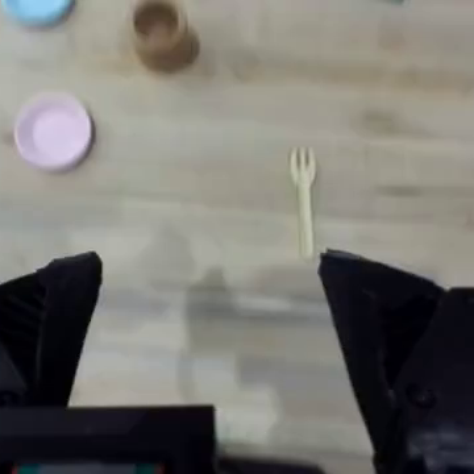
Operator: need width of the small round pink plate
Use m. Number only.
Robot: 0.080
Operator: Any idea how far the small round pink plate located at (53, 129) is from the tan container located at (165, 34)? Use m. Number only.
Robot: 0.151
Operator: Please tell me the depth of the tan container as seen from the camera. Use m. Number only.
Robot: 0.493
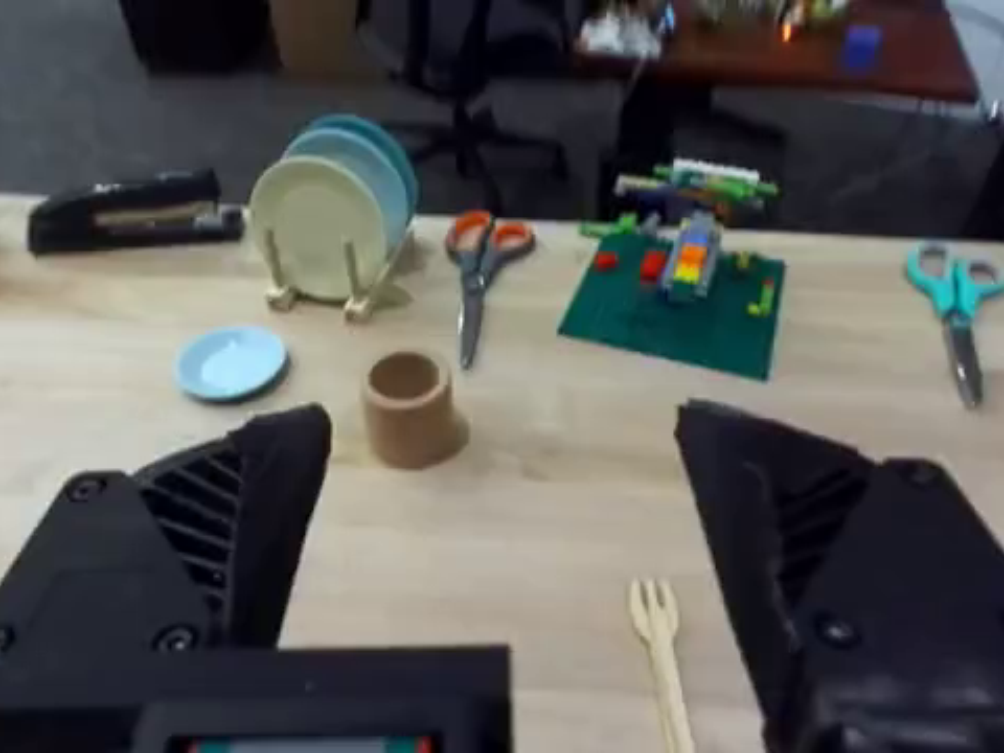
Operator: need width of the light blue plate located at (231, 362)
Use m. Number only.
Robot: 0.080
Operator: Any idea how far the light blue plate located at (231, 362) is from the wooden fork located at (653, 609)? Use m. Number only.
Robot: 0.348
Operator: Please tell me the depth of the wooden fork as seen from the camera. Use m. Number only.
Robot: 0.421
